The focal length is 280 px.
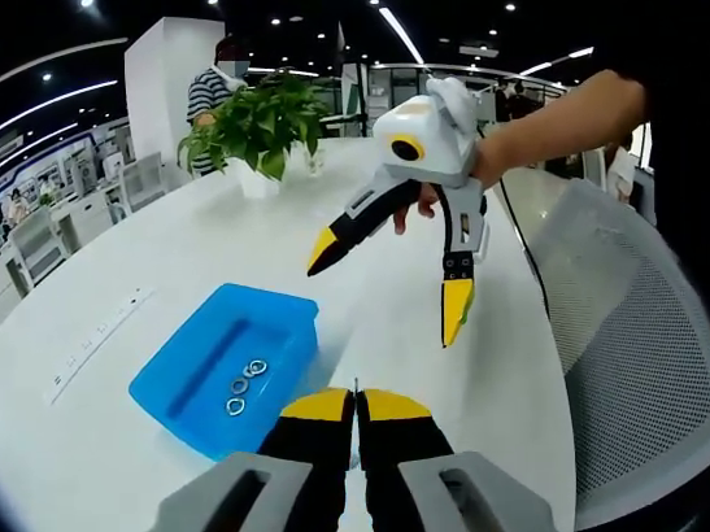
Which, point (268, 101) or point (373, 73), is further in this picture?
point (373, 73)

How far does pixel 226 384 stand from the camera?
0.229 m

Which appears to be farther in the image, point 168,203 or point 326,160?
point 326,160

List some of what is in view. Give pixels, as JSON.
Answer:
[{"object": "mesh chair", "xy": [632, 380]}]

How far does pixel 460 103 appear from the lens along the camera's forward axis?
0.532 feet

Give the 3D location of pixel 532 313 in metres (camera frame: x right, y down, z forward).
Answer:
(0.222, 0.059, 0.288)

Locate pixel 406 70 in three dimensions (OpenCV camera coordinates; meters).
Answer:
(1.148, -4.296, 4.848)

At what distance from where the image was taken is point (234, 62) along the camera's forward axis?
113.7cm

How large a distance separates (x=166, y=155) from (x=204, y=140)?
8.785 feet

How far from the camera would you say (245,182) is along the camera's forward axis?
26.70 inches

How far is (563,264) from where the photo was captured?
327 mm

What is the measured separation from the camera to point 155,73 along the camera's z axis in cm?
183.0

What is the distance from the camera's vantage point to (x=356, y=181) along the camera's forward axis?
77.0cm

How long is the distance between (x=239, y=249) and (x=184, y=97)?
3.056 metres

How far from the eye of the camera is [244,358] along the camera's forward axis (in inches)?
10.14

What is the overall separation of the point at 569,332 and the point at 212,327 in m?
0.439

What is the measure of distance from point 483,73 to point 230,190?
6007mm

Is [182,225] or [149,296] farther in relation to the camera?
[182,225]
